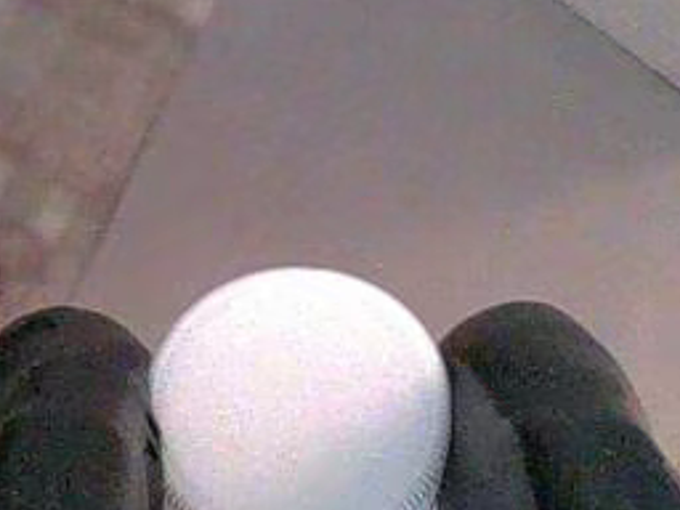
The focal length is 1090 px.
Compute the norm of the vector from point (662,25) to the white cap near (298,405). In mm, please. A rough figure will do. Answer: roughly 517 millimetres
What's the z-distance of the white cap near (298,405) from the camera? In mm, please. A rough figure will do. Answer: I'd estimate 91 millimetres.
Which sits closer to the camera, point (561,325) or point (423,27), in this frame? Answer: Point (561,325).
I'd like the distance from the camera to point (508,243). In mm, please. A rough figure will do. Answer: 644 millimetres from the camera.
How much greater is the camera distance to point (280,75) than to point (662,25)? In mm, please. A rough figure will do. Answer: Roughly 100 millimetres.
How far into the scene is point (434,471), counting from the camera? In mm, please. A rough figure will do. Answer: 90 millimetres, roughly.
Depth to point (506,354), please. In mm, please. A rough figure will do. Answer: I'd say 89 millimetres.
